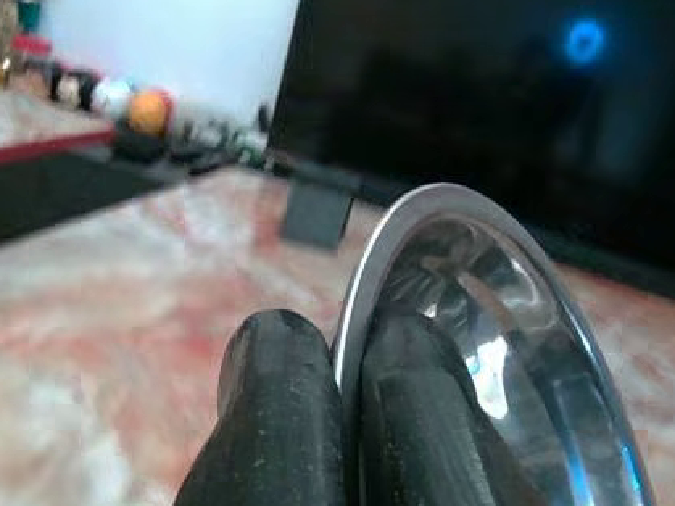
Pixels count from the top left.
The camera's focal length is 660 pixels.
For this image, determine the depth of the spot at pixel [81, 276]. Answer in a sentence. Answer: Its depth is about 20 inches.
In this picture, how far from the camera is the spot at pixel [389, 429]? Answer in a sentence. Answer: Its depth is about 3 inches.
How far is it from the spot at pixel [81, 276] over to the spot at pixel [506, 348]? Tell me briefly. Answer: About 16 inches apart.
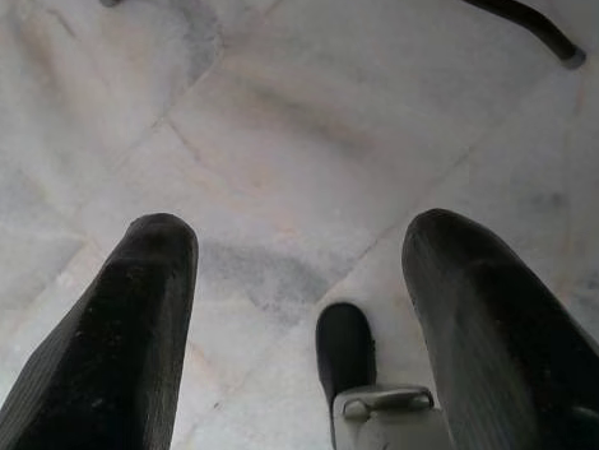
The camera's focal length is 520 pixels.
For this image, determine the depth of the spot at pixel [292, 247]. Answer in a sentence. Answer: Its depth is about 27 inches.
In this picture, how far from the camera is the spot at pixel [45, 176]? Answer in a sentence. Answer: Its depth is about 27 inches.
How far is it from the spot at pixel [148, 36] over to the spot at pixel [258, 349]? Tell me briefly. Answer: About 18 inches apart.
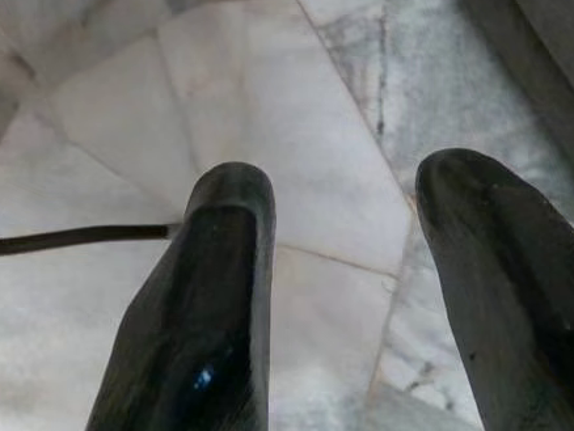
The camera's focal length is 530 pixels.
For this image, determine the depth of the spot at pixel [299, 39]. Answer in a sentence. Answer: Its depth is about 33 inches.
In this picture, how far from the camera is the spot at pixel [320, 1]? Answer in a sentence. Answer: Its depth is about 34 inches.
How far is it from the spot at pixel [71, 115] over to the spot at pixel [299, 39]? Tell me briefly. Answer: About 15 inches apart.
